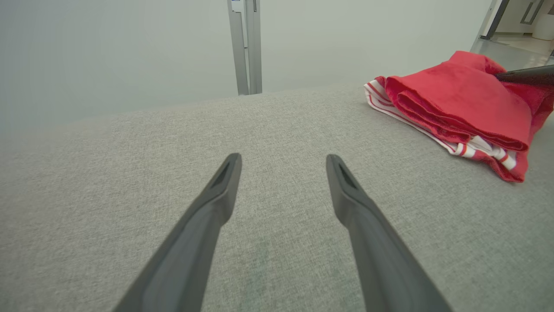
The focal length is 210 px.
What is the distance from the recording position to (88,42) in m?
0.48

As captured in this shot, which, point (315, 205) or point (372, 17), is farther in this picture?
point (372, 17)

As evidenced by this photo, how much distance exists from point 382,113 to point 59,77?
727 millimetres

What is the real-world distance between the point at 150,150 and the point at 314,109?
0.21 meters

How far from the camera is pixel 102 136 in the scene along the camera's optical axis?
24.9cm

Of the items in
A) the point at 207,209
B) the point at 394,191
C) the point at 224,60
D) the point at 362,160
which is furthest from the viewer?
the point at 224,60

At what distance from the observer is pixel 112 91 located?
1.815ft

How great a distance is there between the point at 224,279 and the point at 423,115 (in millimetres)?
269

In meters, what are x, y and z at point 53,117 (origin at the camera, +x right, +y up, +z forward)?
(-0.603, 0.082, 0.538)

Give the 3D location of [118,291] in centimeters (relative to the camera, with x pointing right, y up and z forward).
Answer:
(-9.4, -8.5, 11.9)

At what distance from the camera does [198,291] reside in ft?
0.20

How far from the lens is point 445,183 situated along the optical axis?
0.621 feet

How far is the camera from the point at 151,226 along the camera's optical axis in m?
0.15

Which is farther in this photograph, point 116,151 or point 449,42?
point 449,42

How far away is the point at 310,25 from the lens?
2.010 feet

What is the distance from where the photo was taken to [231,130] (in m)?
0.26

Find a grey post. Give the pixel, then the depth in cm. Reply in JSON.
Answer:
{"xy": [254, 58], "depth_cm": 61.8}
